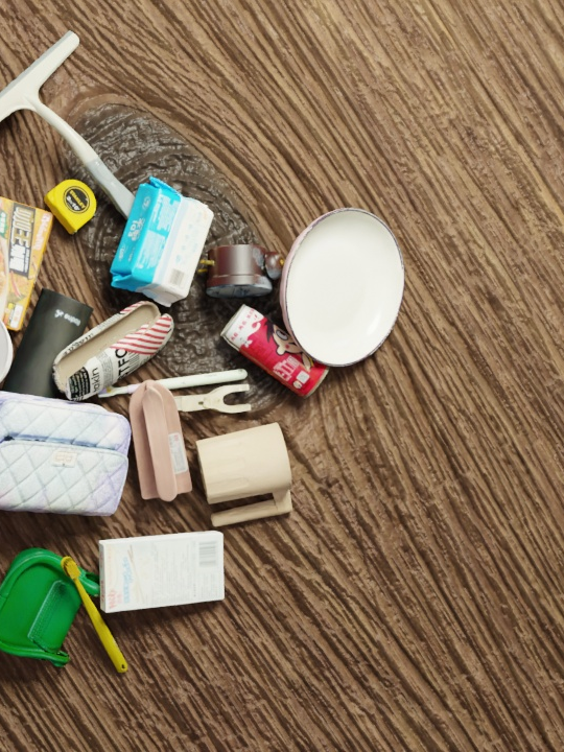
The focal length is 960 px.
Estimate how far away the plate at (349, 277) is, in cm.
117.2
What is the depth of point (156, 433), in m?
1.13
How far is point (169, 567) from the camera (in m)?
1.16
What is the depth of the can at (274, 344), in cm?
119.1
